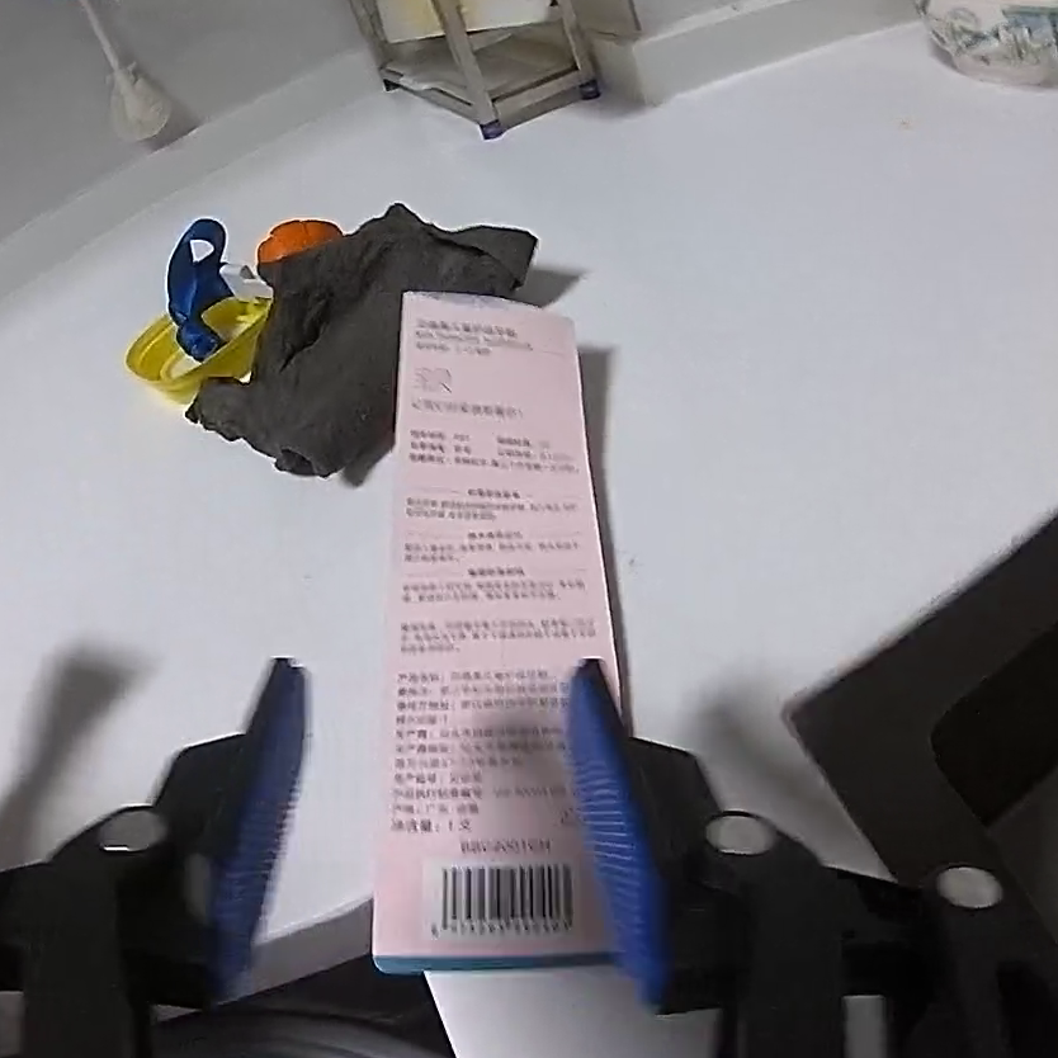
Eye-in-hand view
- State whether the dark cloth @ (315, 405) lies to the right or left of the pink package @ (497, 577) as seen in the image.
= left
- With the pink package as the fixed target, is the dark cloth @ (315, 405) moved down or up in the image?
= down
- Considering the gripper fingers open to 3 inches, is the pink package narrow enough to fit between them? (Y/N)
= Y.
